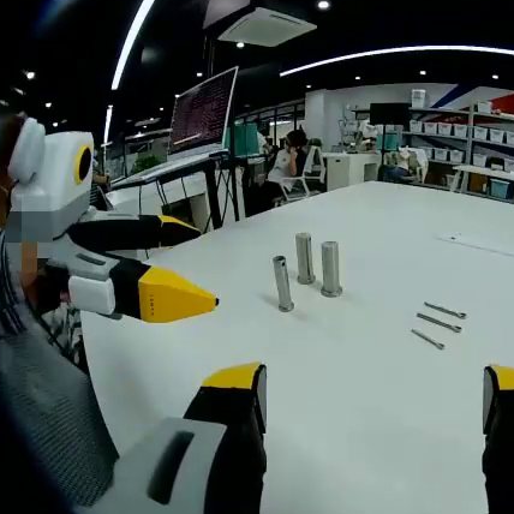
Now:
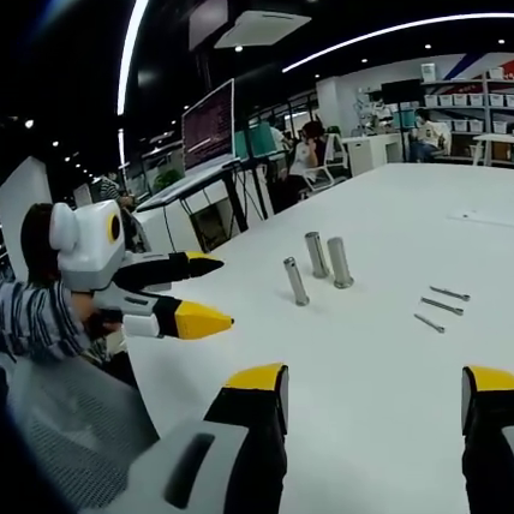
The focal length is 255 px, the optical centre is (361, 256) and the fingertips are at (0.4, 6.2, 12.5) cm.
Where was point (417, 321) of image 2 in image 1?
[414, 336]
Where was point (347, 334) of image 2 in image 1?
[340, 345]
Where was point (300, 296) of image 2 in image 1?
[285, 300]
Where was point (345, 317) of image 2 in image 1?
[333, 326]
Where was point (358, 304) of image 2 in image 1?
[348, 314]
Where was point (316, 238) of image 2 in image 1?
[307, 240]
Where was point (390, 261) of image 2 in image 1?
[382, 273]
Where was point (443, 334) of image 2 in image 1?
[442, 350]
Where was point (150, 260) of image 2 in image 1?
[116, 218]
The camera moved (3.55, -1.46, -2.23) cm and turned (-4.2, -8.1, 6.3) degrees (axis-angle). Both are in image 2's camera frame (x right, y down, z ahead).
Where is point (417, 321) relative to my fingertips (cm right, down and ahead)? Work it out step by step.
Same point in image 1: (414, 336)
Lens distortion: small
Without the rotation = (414, 336) rotated by (4.2, 8.1, -6.3) degrees = (459, 310)
Shift in x = 459 - 417 = 42 px
Pixels from centre = 459 - 361 = 98 px
Depth = (focal length * move right - pixels from centre * move ahead) / shift = (255 * 3.55 - 98 * (-2.23)) / 42 = (905.25 - (-218.54)) / 42 = 1123.79 / 42 = 26.8 cm
Right of the camera: about 6.1 cm
Down from the camera: about 7.1 cm
Offset = (right, down, depth) - fingertips = (6.1, 7.1, 26.8) - (0.4, 6.2, 12.5) = (5.7, 0.9, 14.3) cm
Between the fingers? no
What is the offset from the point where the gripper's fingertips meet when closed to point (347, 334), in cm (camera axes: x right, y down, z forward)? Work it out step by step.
Same point in image 1: (340, 345)
Lens distortion: small
Without the rotation = (340, 345) rotated by (4.2, 8.1, -6.3) degrees = (385, 324)
Shift in x = 385 - 347 = 38 px
Pixels from centre = 385 - 361 = 24 px
Depth = (focal length * move right - pixels from centre * move ahead) / shift = (255 * 3.55 - 24 * (-2.23)) / 38 = (905.25 - (-53.52)) / 38 = 958.77 / 38 = 25.2 cm
Right of the camera: about -1.4 cm
Down from the camera: about 8.0 cm
Offset = (right, down, depth) - fingertips = (-1.4, 8.0, 25.2) - (0.4, 6.2, 12.5) = (-1.8, 1.8, 12.7) cm
Between the fingers? no
